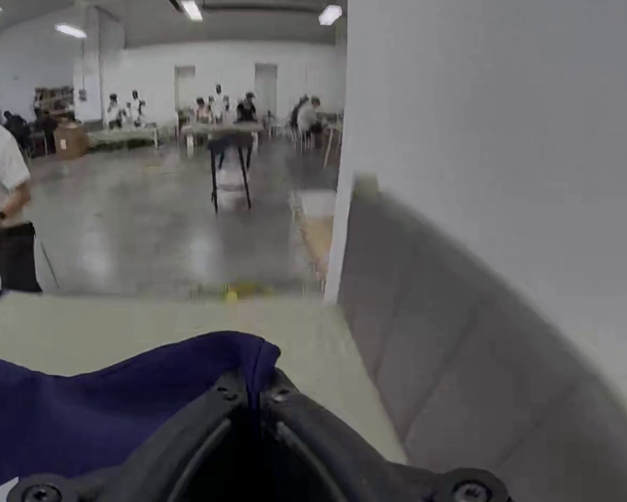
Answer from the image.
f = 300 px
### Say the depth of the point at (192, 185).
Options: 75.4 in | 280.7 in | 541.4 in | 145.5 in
145.5 in

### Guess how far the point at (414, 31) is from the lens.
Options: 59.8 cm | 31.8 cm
59.8 cm

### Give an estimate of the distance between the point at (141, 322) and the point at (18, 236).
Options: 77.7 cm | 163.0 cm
77.7 cm

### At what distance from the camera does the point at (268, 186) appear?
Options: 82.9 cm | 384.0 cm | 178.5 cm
384.0 cm

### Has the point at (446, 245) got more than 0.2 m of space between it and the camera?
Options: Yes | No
Yes

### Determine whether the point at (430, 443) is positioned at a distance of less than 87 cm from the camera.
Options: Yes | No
Yes

